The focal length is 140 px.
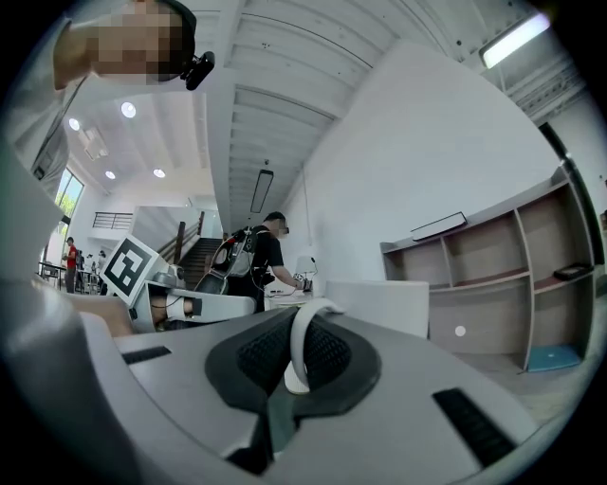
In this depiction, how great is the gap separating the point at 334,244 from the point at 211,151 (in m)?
1.91

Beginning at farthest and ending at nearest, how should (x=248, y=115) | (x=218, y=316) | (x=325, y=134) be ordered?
(x=325, y=134) → (x=248, y=115) → (x=218, y=316)

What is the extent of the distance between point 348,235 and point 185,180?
3.75 metres

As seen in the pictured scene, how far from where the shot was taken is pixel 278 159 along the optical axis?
2046 mm

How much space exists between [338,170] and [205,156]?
2.58 meters

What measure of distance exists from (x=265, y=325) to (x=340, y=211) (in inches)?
51.20

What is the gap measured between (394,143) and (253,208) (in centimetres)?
259.2

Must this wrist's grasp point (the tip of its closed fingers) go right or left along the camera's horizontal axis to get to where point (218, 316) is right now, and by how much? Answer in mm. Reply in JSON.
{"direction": "left", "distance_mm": 83}

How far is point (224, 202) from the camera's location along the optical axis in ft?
9.13

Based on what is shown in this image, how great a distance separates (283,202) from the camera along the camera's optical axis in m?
3.20

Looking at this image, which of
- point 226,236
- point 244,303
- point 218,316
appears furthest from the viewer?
point 226,236

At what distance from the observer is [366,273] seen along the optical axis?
37.38 inches

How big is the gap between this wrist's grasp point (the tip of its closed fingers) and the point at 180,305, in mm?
117

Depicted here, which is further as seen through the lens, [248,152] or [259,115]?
[248,152]

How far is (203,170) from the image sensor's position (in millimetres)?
2572

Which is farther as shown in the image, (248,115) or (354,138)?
(248,115)

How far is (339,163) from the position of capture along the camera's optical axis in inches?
51.78

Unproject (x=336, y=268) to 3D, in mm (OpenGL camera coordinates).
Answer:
(320, -262, -1282)

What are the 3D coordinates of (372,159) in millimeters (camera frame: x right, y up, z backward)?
(532, 608, -927)

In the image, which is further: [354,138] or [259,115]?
[259,115]

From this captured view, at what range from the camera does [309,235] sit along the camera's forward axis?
1834 mm

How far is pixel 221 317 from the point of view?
0.13 meters

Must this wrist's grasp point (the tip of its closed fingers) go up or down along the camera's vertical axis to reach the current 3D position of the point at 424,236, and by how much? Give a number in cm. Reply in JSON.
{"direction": "up", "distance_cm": 6.8}

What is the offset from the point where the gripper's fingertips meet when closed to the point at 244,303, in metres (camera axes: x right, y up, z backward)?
(-0.061, -0.022, -0.048)

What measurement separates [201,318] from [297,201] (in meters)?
2.35

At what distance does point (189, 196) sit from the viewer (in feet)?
10.71

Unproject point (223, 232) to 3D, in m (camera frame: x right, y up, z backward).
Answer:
(-2.540, 0.249, -4.305)
